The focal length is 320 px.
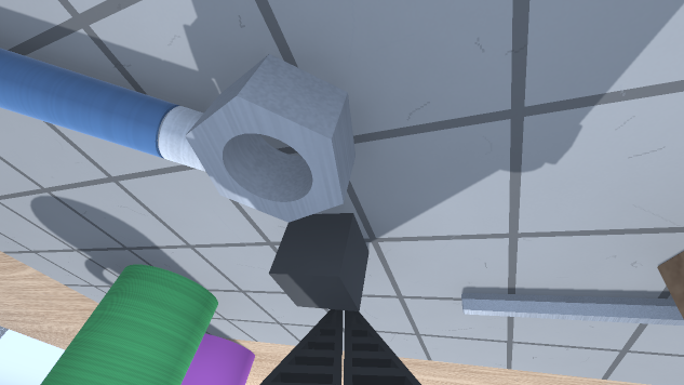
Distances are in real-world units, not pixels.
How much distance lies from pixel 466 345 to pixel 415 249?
11.0 cm

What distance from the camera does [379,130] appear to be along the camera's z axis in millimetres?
92

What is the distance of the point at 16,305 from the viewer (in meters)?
0.40

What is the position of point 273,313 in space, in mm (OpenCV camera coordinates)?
(-49, 87, 227)

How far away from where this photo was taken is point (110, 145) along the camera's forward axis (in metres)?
0.12

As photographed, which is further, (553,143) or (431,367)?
(431,367)

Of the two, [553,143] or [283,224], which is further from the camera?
[283,224]

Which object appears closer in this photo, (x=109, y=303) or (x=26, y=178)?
(x=26, y=178)

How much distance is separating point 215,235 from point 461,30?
0.14 m

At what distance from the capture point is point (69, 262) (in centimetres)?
23.5

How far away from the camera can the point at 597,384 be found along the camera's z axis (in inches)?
8.09

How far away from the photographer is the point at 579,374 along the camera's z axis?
19.8 cm

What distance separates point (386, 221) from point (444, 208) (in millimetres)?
23

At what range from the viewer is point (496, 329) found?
17.4 centimetres

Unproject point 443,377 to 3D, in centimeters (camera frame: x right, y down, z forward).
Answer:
(8.5, 15.4, 26.3)

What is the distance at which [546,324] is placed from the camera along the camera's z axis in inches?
6.26

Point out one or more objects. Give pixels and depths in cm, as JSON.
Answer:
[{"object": "mug", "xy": [138, 333], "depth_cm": 18.2}, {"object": "nut", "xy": [286, 118], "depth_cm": 7.0}, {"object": "cube", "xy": [322, 262], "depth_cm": 11.1}, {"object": "marker", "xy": [94, 107], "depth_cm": 8.8}]

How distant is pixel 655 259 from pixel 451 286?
0.07m
